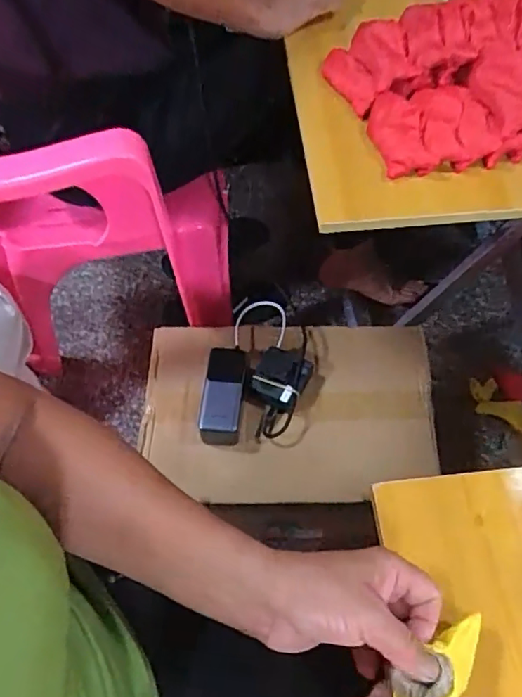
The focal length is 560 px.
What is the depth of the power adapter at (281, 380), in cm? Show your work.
Edges: (295, 348), (266, 405)
True size ~ 9.3 cm
Size in the image = sqrt((295 - 266)**2 + (405 - 348)**2) = 64 px
Distance from the camera = focal length * true size / size in the image = 560 * 9.3 / 64 = 81.4 cm
